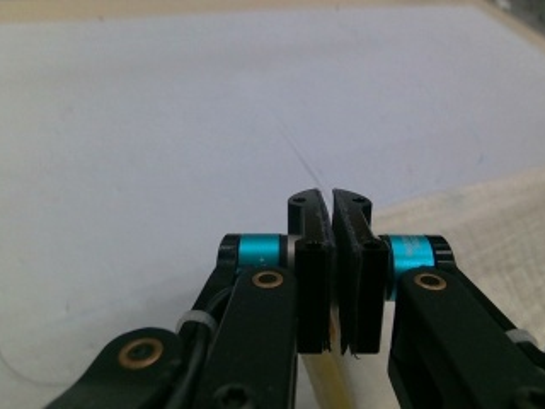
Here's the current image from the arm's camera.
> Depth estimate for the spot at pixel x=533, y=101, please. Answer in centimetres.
Depth: 29.8 centimetres.
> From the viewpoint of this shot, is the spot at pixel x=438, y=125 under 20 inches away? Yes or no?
Yes
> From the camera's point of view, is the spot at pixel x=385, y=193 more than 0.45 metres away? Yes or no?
No
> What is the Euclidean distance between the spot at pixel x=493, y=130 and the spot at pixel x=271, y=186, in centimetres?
That's roughly 18.0 centimetres.
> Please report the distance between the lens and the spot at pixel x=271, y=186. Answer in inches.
The spot at pixel x=271, y=186 sits about 7.4 inches away.
